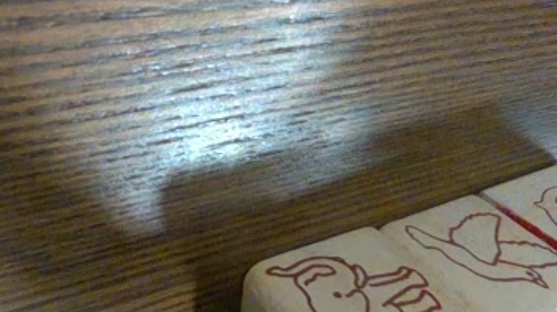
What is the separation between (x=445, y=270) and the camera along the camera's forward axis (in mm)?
95

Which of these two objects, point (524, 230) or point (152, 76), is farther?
point (524, 230)

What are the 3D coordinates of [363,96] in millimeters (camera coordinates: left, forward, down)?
(-13, 82, -9)

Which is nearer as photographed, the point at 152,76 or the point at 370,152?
the point at 152,76

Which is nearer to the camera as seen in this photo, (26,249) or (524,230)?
(26,249)

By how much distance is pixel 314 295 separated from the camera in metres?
0.09

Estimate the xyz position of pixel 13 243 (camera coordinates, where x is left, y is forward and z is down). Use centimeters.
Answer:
(3.4, 6.1, 1.1)

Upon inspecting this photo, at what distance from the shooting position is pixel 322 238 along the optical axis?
9.7cm

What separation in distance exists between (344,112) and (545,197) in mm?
62

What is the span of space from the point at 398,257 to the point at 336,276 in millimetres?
13

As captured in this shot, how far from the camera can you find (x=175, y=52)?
0.198ft

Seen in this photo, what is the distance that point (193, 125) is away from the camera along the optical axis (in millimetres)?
67

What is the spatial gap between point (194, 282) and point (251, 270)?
0.01m

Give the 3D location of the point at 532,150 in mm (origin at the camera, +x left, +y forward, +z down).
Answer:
(-57, 122, -1)

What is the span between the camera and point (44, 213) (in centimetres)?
6.2

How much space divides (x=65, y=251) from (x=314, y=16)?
46 mm

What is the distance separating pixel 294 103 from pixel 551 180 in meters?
0.08

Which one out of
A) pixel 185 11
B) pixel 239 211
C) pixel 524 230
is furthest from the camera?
pixel 524 230

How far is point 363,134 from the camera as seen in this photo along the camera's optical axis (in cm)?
8.7

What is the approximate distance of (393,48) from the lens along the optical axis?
0.08 m

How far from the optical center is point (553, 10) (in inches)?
3.83

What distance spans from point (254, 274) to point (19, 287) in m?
0.04

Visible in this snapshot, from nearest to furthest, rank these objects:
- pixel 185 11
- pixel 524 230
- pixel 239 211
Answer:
1. pixel 185 11
2. pixel 239 211
3. pixel 524 230
